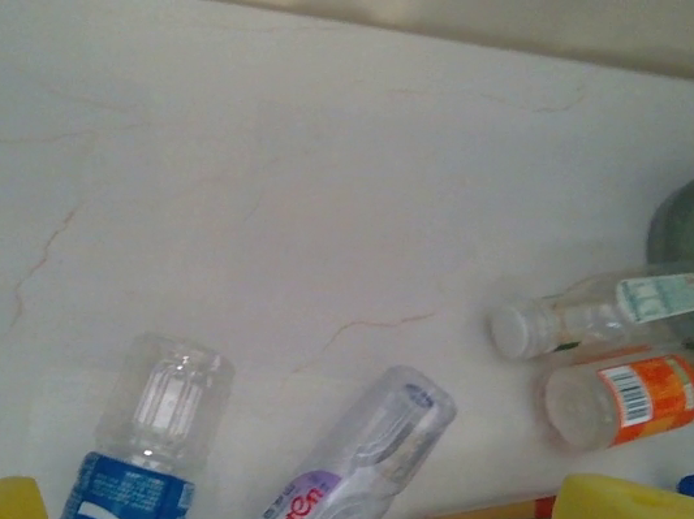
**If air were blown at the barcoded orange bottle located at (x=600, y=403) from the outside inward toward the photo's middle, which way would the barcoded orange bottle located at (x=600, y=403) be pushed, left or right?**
left

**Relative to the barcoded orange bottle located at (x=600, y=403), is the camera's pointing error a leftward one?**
yes

